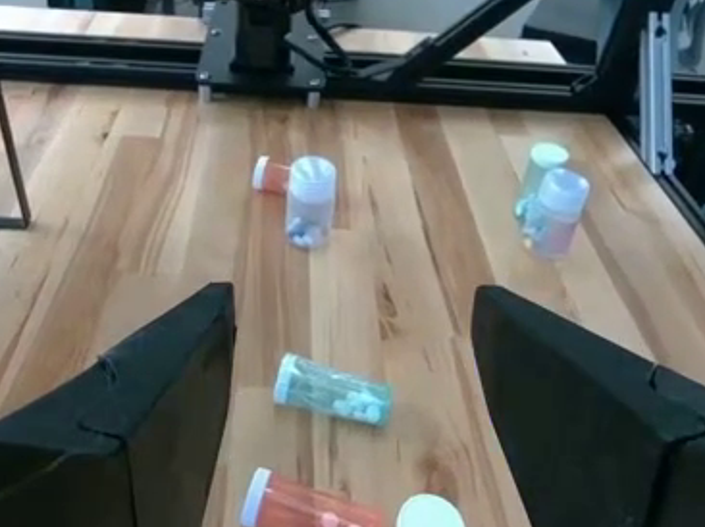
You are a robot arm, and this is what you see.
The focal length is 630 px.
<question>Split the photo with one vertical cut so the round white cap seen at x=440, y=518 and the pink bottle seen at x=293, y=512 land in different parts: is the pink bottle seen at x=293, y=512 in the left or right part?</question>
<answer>left</answer>
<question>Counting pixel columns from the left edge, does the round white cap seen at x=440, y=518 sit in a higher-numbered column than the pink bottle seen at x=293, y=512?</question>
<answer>yes</answer>
